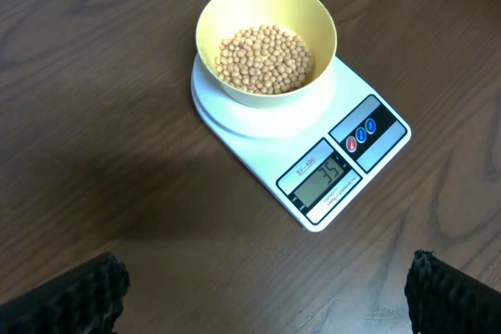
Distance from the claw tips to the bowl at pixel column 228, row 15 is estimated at 25.2 centimetres.
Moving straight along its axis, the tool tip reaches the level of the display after 18.5 centimetres.
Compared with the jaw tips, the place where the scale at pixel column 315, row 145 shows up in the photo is higher.
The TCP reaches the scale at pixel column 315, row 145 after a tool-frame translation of 4.6 centimetres to the right, 3.7 centimetres down and 20.0 centimetres forward.
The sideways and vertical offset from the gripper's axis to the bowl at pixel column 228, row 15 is 3.7 centimetres to the left and 7.6 centimetres up.
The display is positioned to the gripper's right.
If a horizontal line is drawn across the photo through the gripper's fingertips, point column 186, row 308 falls below it.
